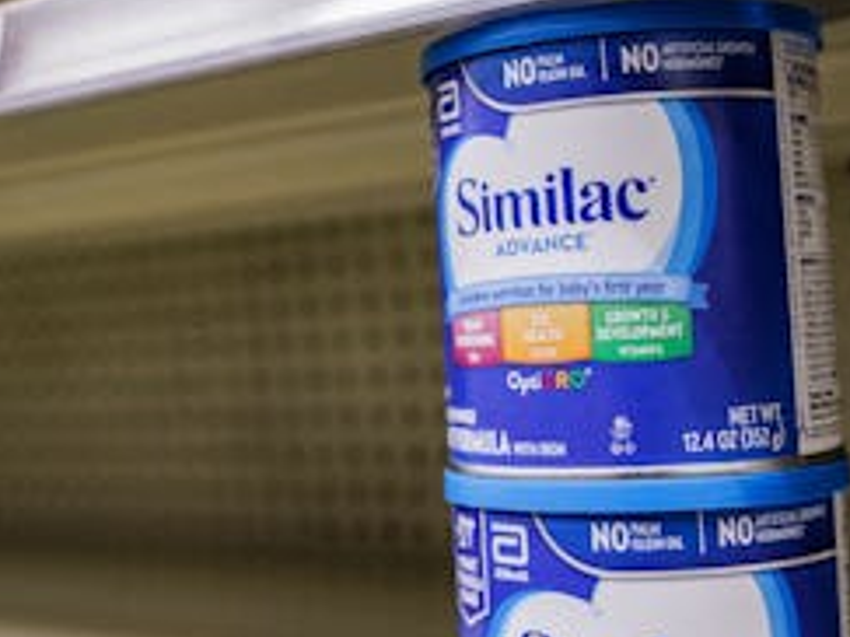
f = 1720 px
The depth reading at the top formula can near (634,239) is 45.5 centimeters.
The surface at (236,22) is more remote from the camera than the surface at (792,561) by 8.4 centimeters.
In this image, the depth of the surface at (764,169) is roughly 46.3 centimeters.
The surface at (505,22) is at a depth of 47.3 centimeters.
